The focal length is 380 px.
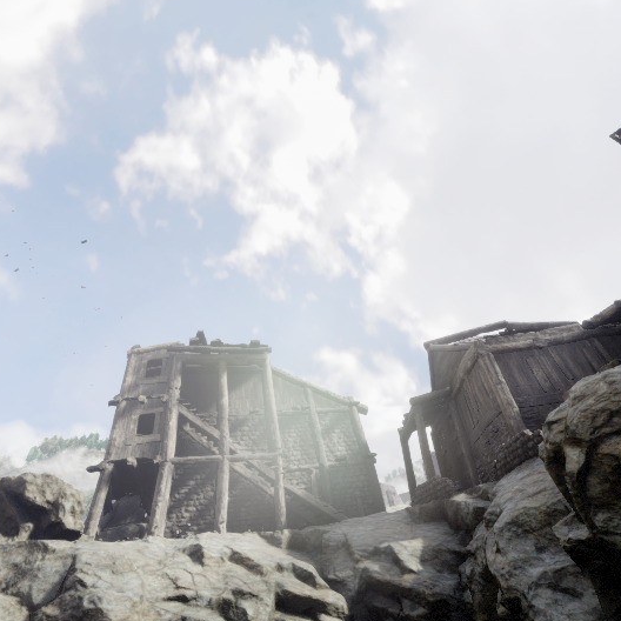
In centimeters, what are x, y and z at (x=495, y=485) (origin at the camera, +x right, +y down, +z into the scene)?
(565, 533, 1184)

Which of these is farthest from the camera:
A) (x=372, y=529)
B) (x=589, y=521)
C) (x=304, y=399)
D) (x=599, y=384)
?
(x=304, y=399)

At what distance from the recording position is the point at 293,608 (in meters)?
10.5

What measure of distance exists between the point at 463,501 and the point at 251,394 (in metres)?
12.2

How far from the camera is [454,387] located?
19.9 metres

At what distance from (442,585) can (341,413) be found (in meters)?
11.4

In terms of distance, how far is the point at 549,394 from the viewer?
15010 mm

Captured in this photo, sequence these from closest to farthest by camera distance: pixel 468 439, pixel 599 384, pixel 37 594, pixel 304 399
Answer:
pixel 599 384 < pixel 37 594 < pixel 468 439 < pixel 304 399

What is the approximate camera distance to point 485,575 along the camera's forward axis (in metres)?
8.69

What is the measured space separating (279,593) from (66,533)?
6.17 metres

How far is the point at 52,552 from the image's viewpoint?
377 inches

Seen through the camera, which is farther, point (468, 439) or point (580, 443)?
point (468, 439)

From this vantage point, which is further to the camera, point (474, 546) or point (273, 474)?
point (273, 474)

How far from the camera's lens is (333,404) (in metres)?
21.9

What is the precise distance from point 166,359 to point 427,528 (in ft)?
44.6

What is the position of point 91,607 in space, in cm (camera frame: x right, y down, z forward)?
(-455, 613, 818)

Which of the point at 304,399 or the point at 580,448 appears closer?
the point at 580,448

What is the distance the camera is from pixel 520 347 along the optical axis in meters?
16.4

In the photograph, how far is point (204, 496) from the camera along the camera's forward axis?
17510 millimetres

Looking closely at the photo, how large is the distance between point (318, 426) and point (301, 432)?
935 mm

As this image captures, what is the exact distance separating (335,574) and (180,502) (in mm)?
8494

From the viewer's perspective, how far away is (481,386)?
16.5 m

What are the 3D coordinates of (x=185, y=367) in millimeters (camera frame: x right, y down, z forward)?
(-6888, 3110, 20862)
